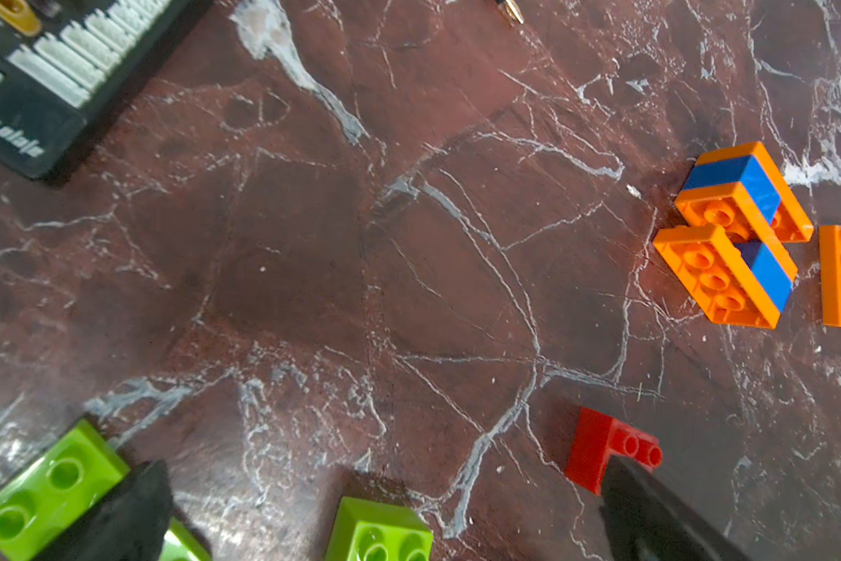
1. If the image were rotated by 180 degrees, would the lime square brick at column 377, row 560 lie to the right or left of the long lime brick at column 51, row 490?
Left.
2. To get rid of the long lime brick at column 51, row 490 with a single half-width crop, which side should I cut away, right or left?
Left.
